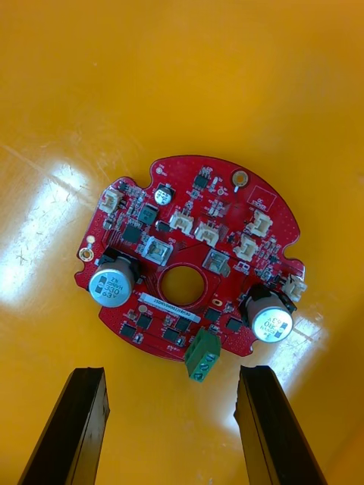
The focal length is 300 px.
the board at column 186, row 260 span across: 8.4 centimetres.
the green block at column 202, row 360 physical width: 2.1 centimetres.
